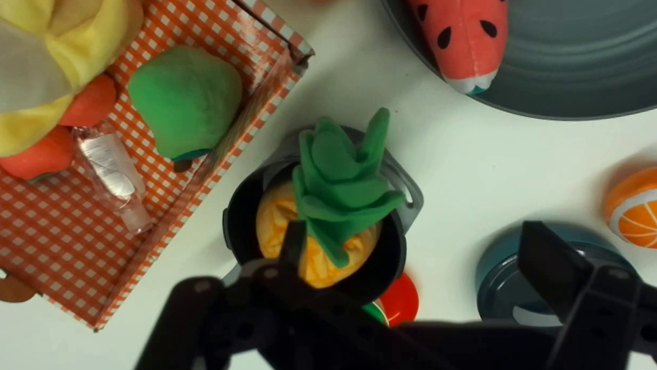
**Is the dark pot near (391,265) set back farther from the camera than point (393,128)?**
nope

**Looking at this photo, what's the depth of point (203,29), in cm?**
Approximately 26.9 centimeters.

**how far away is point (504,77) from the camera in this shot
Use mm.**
I'd estimate 248 millimeters.

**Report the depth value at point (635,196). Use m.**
Approximately 0.250 meters.

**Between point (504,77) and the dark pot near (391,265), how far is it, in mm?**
That's roughly 139 millimeters.

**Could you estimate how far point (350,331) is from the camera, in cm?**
I'd say 8.5 centimeters.

